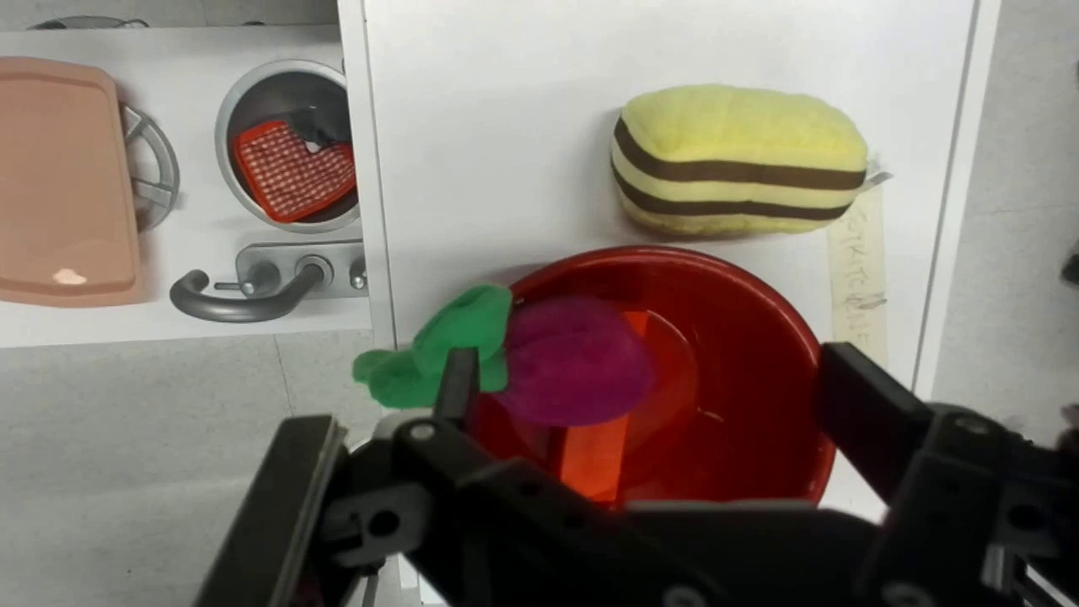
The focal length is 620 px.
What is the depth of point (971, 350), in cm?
119.9
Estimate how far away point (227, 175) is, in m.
0.59
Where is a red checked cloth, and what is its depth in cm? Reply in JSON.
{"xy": [290, 172], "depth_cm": 61.0}
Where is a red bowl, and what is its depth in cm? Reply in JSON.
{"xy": [741, 363], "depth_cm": 25.1}
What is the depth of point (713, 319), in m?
0.24
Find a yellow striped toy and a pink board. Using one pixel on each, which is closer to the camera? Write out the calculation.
Yellow striped toy: at (738, 157), depth ≈ 20.4 cm
Pink board: at (64, 185), depth ≈ 57.1 cm
Depths: 20.4 < 57.1
Answer: yellow striped toy
